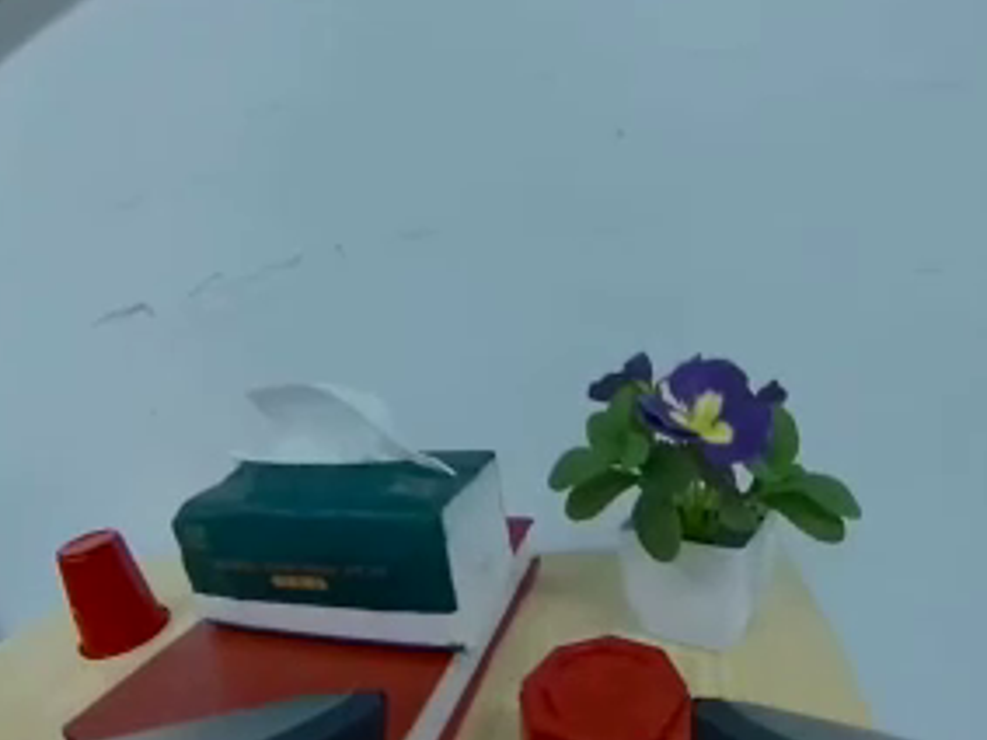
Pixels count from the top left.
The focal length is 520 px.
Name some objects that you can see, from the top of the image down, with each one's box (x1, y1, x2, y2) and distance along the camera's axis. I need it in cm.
- potted purple flower: [551, 353, 861, 649]; 20.0 cm
- green tissue box: [174, 450, 513, 649]; 21.2 cm
- red plastic cup: [59, 531, 171, 660]; 29.4 cm

